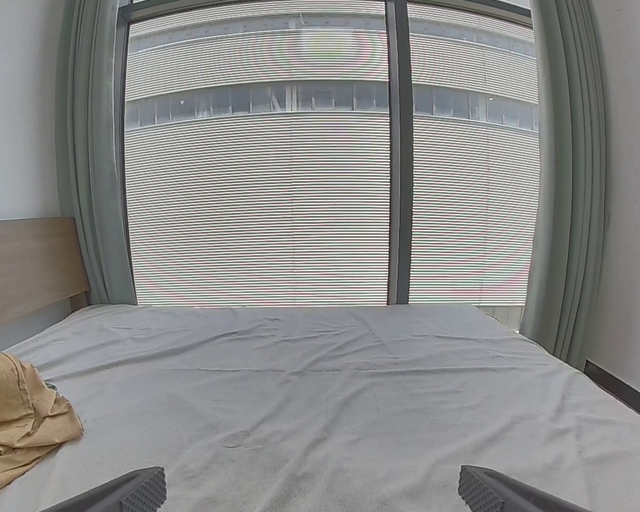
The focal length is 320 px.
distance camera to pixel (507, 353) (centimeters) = 87.3
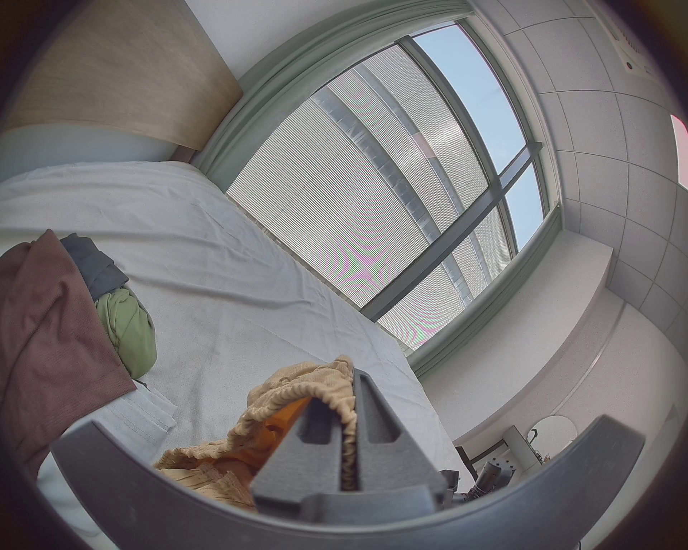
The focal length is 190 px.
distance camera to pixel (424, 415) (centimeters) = 78.3
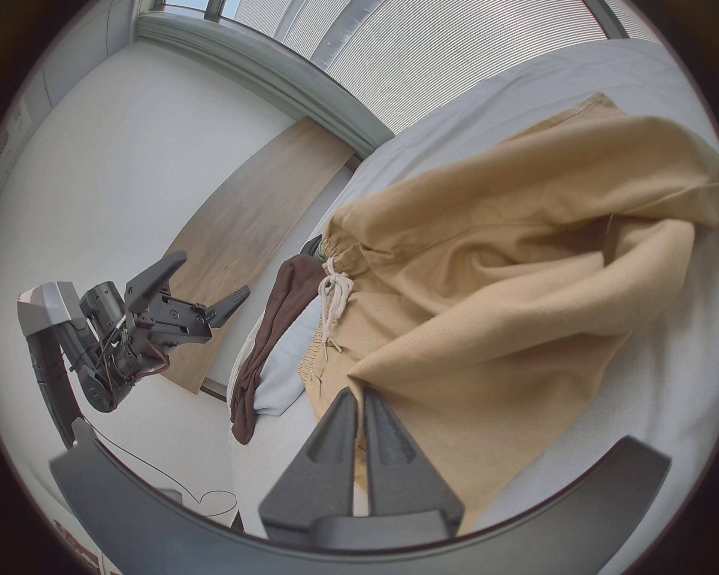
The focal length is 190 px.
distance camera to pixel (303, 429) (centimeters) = 19.6
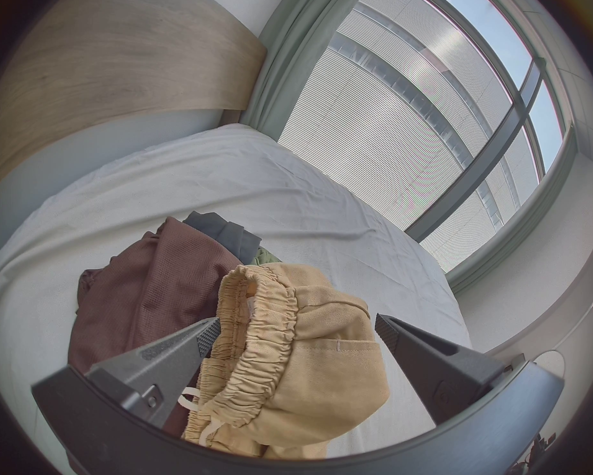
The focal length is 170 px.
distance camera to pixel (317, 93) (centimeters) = 82.0
